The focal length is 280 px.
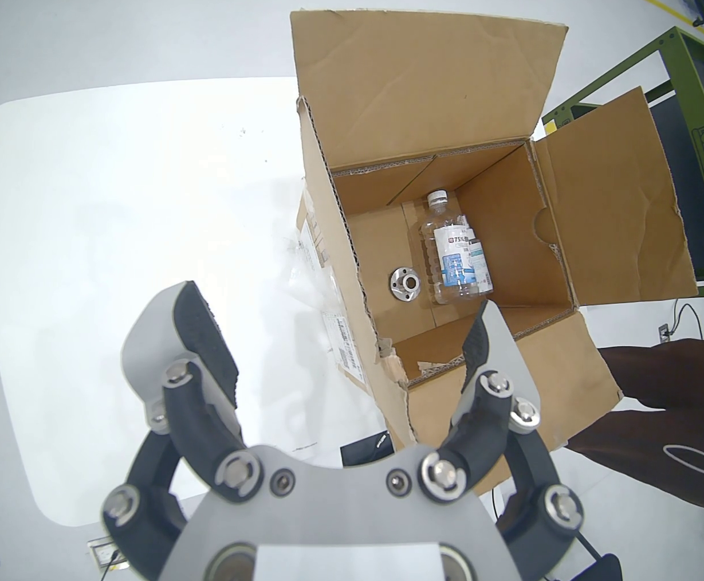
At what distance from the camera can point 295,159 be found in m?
0.428

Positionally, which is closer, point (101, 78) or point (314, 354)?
point (314, 354)

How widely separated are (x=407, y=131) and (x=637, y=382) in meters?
0.929

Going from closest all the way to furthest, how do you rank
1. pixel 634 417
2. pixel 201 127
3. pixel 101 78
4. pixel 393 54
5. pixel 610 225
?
pixel 393 54 → pixel 610 225 → pixel 201 127 → pixel 634 417 → pixel 101 78

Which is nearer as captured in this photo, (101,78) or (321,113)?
(321,113)

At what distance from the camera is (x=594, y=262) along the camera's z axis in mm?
328

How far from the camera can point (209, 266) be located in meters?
0.382

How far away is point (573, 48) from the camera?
1.589 meters

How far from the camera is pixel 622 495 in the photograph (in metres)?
1.446

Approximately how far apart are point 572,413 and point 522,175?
1.007 ft

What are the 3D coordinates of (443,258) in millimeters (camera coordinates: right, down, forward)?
(140, -50, 425)

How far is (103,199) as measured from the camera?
34.8 centimetres

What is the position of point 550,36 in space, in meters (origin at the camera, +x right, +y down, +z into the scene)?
(0.213, -0.271, 0.268)

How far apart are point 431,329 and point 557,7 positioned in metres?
2.585

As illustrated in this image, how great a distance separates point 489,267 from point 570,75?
1.967 meters

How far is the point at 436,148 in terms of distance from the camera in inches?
12.06

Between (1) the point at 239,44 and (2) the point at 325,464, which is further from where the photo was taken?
(1) the point at 239,44

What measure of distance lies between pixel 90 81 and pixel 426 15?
1304 mm

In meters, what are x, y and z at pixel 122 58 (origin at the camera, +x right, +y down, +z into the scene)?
(-0.852, -0.864, 0.899)

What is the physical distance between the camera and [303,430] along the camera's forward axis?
40.2 cm

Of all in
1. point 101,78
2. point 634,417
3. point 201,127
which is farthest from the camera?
point 101,78

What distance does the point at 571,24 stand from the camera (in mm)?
1632

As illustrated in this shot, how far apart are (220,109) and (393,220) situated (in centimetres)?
32.0
